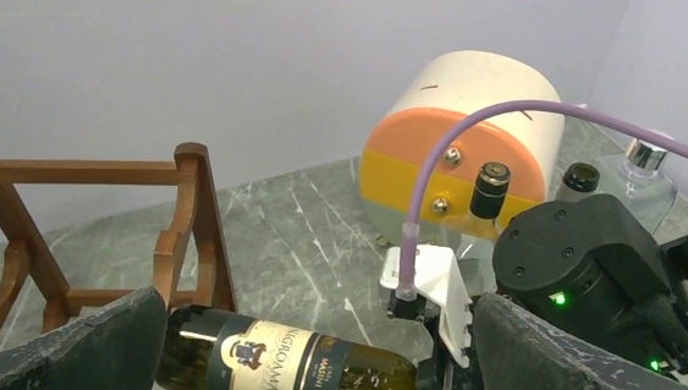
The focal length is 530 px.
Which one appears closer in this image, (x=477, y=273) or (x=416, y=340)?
(x=477, y=273)

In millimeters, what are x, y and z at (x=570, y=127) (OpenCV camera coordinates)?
(431, -127, 1016)

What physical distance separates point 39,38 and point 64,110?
0.097 metres

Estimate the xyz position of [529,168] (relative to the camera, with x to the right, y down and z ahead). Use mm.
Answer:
(201, -29, 574)

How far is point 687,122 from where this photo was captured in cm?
90.0

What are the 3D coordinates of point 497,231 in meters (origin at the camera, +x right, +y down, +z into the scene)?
(0.150, 0.036, 0.515)

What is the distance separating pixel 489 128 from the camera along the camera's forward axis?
57.2 cm

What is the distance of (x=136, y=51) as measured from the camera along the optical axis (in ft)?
2.241

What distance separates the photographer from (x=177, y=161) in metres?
0.491

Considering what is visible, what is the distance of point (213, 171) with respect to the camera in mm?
839

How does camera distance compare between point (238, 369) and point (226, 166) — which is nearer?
point (238, 369)

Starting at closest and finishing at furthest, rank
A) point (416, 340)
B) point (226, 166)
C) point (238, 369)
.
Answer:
point (238, 369) → point (416, 340) → point (226, 166)

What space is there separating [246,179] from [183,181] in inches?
15.35

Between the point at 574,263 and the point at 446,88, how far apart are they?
406 millimetres

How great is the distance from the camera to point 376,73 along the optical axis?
2.777ft

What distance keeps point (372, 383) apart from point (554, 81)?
0.826 metres

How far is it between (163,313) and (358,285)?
0.587m

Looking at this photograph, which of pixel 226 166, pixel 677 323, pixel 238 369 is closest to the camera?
pixel 677 323

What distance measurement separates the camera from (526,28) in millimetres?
908

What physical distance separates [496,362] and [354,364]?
26.4cm

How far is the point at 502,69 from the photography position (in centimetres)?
66.4

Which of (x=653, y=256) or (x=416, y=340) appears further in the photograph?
(x=416, y=340)

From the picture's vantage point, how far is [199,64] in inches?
28.57
